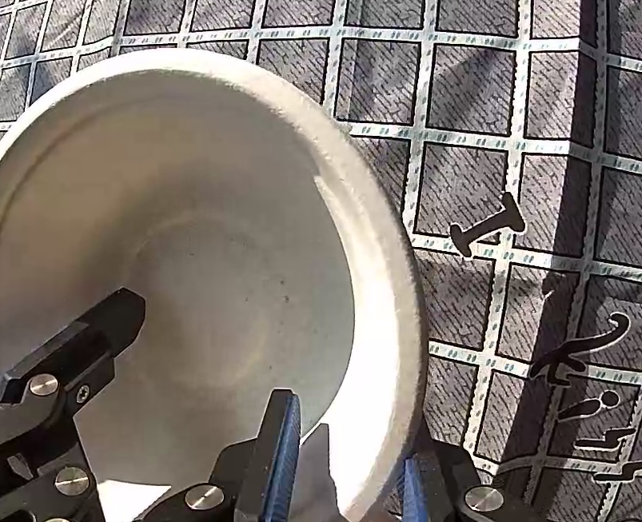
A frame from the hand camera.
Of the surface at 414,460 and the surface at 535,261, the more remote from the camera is the surface at 535,261.
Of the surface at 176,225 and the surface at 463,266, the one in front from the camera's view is the surface at 176,225.
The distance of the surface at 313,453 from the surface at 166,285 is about 7.6 centimeters.
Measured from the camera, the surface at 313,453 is 12.1 centimeters away.
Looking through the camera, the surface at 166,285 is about 16.0 centimeters away.
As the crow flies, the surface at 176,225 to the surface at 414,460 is 10.5 centimeters.
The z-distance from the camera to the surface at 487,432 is 18.6 centimeters.
